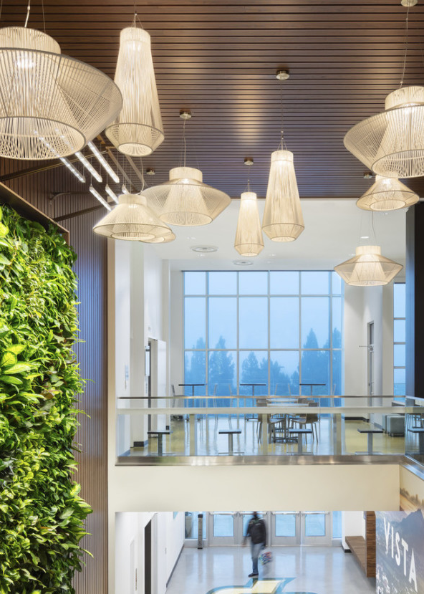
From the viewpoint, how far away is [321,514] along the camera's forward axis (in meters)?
19.1

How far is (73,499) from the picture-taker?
20.2ft

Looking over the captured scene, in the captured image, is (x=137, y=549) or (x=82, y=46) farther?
(x=137, y=549)

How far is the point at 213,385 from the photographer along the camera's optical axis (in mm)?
19946

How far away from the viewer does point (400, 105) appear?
3.60 m

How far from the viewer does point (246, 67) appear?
19.6 ft

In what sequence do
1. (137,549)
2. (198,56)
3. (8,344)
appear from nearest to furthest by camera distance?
(8,344)
(198,56)
(137,549)

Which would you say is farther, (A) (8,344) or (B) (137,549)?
(B) (137,549)

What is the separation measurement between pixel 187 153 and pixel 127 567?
6.39 meters

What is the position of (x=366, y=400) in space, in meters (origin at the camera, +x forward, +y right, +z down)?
(18.23, 4.17, 2.79)

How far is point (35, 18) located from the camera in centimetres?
532

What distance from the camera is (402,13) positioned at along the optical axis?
5071mm

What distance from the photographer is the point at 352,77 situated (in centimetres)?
610

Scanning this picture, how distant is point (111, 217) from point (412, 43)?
275 centimetres

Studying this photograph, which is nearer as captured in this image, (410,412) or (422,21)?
(422,21)

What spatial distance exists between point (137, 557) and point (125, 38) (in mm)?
10091

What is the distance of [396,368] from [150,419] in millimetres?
8073

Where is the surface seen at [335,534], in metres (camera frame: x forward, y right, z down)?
(19.09, 3.55, 6.85)

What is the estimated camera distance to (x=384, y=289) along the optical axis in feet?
51.7

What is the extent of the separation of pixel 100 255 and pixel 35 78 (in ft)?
23.4

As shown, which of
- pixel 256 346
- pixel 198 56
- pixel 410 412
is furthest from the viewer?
pixel 256 346

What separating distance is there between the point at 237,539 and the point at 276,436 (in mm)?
10405

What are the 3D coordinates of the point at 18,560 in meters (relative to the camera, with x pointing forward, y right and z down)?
(5.00, -1.42, 1.94)
